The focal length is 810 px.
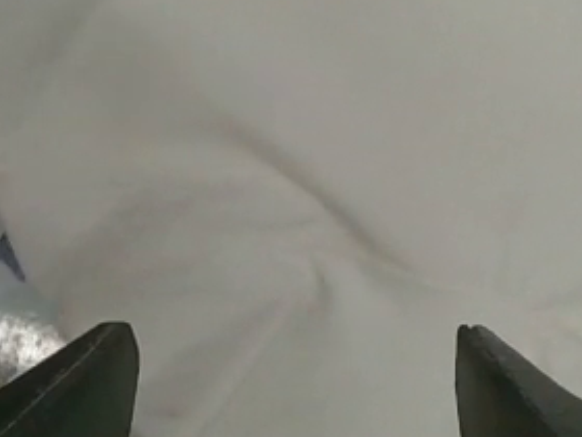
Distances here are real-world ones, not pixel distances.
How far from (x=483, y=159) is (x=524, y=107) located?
0.026 metres

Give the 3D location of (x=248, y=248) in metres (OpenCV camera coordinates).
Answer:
(-0.013, 0.010, 0.261)

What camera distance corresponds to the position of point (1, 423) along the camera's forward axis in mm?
98

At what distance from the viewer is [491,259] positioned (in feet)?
0.975

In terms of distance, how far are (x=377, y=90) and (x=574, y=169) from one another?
9.1 cm

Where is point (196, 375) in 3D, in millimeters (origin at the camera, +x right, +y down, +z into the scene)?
(-30, 50, 261)

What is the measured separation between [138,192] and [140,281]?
0.027 meters

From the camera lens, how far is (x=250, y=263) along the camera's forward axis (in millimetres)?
262

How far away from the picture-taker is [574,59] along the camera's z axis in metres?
0.297

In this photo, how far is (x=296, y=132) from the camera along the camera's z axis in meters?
0.261

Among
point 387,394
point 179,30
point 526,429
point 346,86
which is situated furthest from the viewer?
point 387,394

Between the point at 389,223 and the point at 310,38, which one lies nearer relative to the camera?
the point at 310,38

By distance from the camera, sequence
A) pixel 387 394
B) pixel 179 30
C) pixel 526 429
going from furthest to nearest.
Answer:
pixel 387 394
pixel 179 30
pixel 526 429

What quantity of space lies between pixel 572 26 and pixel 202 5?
0.142 meters

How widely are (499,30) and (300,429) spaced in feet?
0.512

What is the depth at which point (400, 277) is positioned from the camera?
0.284 m

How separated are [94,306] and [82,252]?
1.7 cm

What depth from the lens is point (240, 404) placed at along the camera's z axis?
0.268 meters

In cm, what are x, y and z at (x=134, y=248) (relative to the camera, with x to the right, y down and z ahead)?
(-4.7, 0.9, 24.7)

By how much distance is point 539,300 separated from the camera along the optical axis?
0.309m

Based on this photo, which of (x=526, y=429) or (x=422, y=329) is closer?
(x=526, y=429)

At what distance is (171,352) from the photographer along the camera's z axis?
0.257m

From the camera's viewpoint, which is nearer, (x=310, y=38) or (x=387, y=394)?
(x=310, y=38)
